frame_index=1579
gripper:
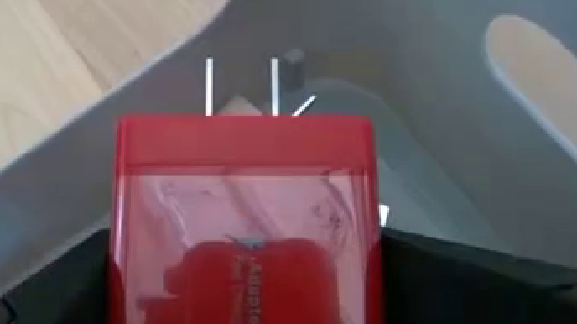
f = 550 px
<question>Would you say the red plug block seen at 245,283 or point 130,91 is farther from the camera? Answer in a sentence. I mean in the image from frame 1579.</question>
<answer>Depth comparison of the red plug block seen at 245,283 and point 130,91: the farther is point 130,91.</answer>
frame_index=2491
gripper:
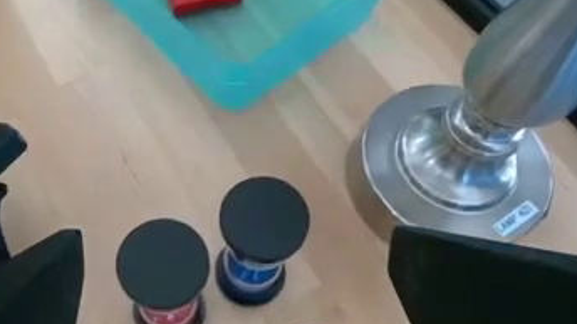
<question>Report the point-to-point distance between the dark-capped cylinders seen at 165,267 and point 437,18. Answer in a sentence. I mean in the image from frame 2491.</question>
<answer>From the dark-capped cylinders seen at 165,267 to point 437,18 it is 35.2 cm.</answer>
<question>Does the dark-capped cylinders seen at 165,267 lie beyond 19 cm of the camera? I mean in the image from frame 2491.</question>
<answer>yes</answer>
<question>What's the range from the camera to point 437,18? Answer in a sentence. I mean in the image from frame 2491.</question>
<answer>From where the picture was taken, point 437,18 is about 50.2 cm away.</answer>
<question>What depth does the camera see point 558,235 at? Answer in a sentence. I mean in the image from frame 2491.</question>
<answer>The range from the camera to point 558,235 is 41.5 cm.</answer>
